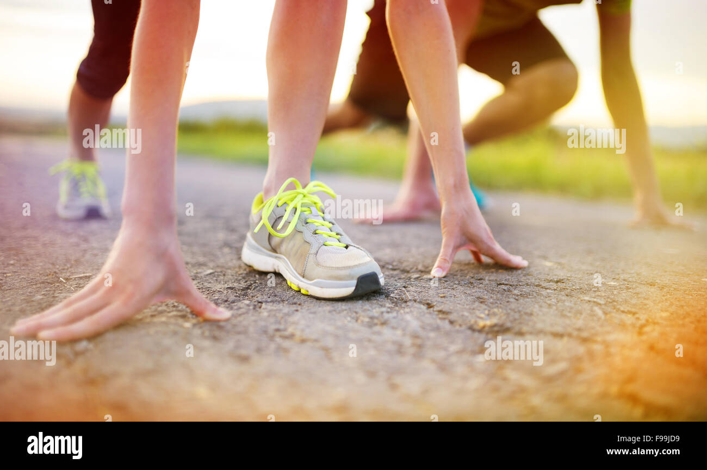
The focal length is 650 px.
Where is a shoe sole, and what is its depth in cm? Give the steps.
Location: (303, 284)
Endpoints: (240, 254), (377, 289)
Apparent size = √((377 - 240)² + (289 - 254)²) = 141 px
Real size ≈ 20.0 cm
Distance from the camera = focal length × real size / apparent size = 650 × 20.0 / 141 = 92.2 cm
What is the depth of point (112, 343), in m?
0.73
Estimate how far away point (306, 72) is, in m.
1.00
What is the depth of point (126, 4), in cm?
120.4
